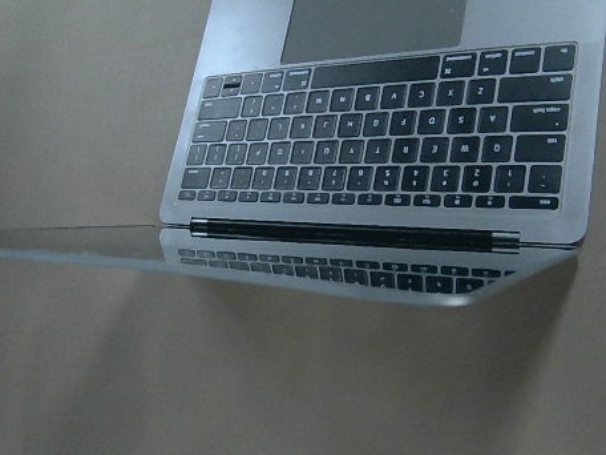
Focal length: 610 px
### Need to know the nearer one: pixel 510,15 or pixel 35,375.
pixel 510,15

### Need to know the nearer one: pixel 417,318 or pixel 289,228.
pixel 417,318

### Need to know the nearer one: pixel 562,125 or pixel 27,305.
pixel 562,125

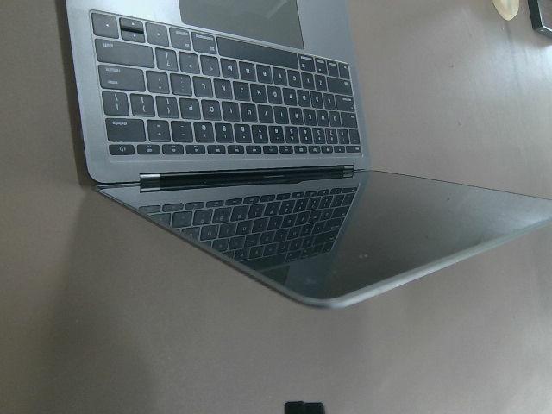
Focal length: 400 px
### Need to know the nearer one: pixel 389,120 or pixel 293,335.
pixel 293,335

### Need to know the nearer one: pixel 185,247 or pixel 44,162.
pixel 44,162

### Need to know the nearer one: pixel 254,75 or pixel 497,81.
pixel 254,75

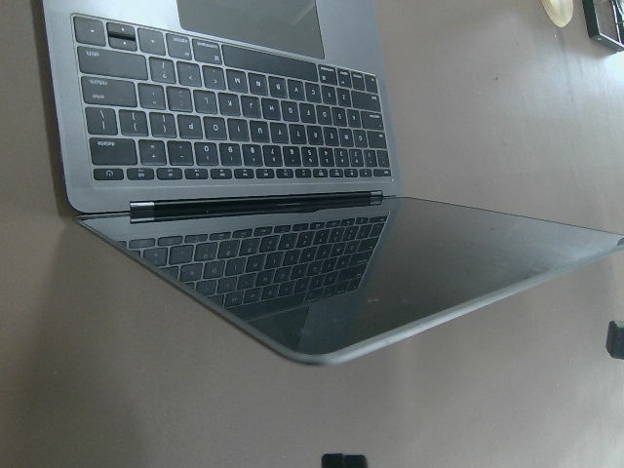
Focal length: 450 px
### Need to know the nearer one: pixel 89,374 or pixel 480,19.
pixel 89,374

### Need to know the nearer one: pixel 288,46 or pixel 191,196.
pixel 191,196

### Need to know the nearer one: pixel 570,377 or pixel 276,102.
pixel 276,102

